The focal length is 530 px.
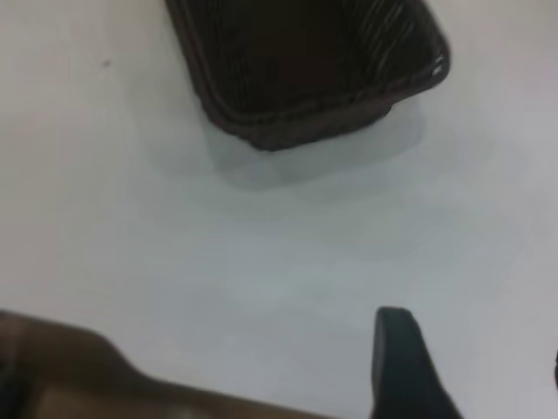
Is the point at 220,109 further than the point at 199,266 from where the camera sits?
No

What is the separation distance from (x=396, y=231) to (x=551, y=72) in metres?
0.242

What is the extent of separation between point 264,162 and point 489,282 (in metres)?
0.214

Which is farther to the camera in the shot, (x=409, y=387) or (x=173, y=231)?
(x=173, y=231)

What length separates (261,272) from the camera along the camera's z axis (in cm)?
43.3

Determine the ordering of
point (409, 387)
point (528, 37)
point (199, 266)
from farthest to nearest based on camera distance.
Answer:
point (528, 37) → point (199, 266) → point (409, 387)

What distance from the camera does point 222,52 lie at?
0.513m

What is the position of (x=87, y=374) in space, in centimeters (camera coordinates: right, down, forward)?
(-13.9, 12.0, 39.9)

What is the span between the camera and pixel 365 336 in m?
0.416

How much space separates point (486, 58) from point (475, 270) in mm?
225

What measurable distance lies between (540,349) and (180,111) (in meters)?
0.363

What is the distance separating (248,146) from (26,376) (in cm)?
25.6

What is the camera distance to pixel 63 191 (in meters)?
0.454

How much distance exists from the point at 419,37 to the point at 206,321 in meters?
0.280

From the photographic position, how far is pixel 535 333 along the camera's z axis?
42.2 cm

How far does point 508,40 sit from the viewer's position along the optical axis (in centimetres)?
54.2

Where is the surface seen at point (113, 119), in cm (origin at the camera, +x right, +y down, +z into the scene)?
(-14.6, -8.6, 48.4)

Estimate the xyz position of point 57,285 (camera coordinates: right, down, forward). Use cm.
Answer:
(-17.1, 5.7, 42.3)

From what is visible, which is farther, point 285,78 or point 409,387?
point 285,78

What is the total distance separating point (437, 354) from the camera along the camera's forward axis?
0.413 m

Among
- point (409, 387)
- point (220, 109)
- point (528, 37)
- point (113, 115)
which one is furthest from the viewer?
point (528, 37)

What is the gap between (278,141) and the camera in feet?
1.472

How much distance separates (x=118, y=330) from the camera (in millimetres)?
411
